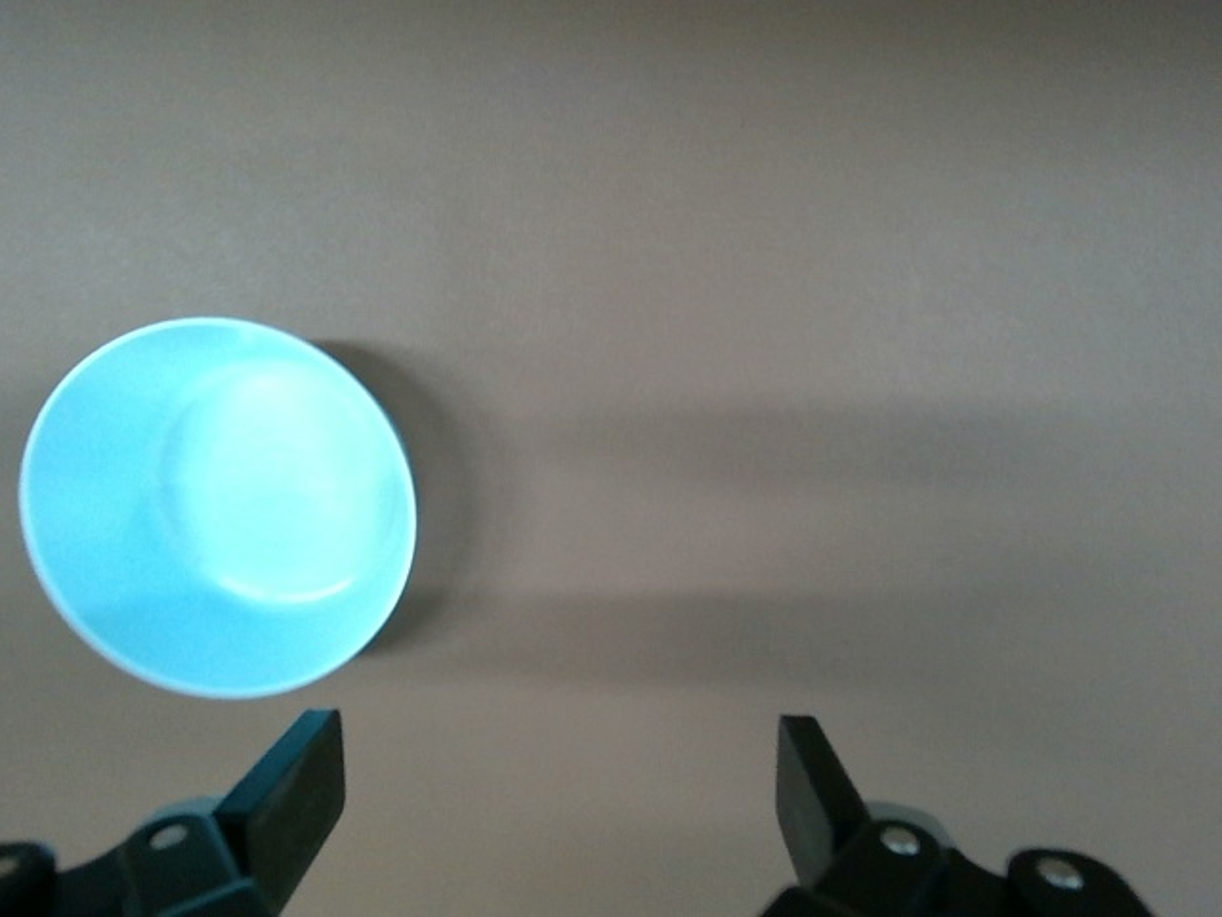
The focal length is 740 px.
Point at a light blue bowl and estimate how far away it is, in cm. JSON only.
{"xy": [218, 501], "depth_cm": 26.3}
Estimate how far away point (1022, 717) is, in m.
0.295
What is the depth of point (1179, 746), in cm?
29.9
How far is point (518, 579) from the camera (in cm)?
27.8
